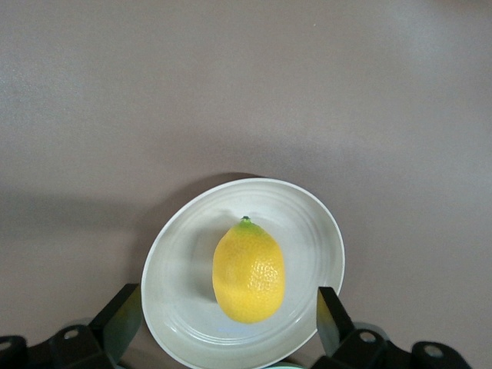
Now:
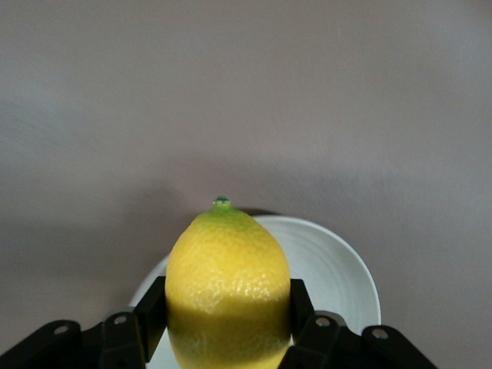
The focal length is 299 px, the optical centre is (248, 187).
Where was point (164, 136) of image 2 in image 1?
[169, 113]
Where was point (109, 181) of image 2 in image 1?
[125, 151]
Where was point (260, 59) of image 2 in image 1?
[249, 47]
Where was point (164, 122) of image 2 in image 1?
[169, 101]
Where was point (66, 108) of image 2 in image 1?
[87, 89]
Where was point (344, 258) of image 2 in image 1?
[317, 212]
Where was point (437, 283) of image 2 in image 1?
[392, 233]
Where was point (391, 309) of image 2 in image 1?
[353, 253]
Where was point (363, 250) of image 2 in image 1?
[332, 207]
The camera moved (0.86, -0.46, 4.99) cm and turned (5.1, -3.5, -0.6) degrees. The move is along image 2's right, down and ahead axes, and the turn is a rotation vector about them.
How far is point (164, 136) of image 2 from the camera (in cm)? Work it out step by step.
Same point in image 1: (169, 113)
Lens distortion: small
Without the rotation = (169, 113) rotated by (-5.1, 3.5, 0.6) degrees = (190, 141)
Parallax in x = 190 − 164 = 26 px
Pixels from centre = 190 − 248 = -58 px
Depth = (focal length × move right − pixels from centre × move ahead) ÷ parallax = (299 × 0.86 − (-58) × 4.99) ÷ 26 = (257.14 − (-289.42)) ÷ 26 = 546.56 ÷ 26 = 21.0 cm
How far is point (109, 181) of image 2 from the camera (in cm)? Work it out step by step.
Same point in image 1: (125, 151)
Lens distortion: small
Without the rotation = (125, 151) rotated by (-5.1, 3.5, 0.6) degrees = (147, 177)
Parallax in x = 147 − 109 = 38 px
Pixels from centre = 147 − 248 = -101 px
Depth = (focal length × move right − pixels from centre × move ahead) ÷ parallax = (299 × 0.86 − (-101) × 4.99) ÷ 38 = (257.14 − (-503.99)) ÷ 38 = 761.13 ÷ 38 = 20.0 cm
